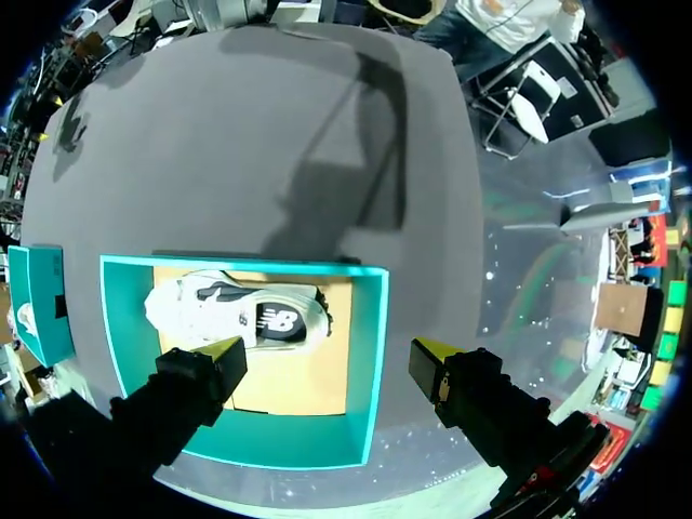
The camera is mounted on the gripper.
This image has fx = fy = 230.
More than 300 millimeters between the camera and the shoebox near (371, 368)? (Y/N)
N.
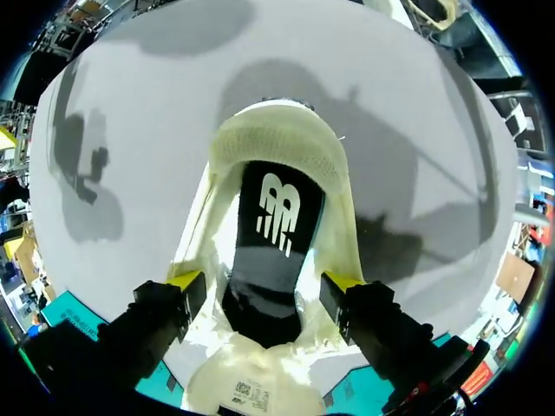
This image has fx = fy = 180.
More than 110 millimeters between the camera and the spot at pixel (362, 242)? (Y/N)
Y.
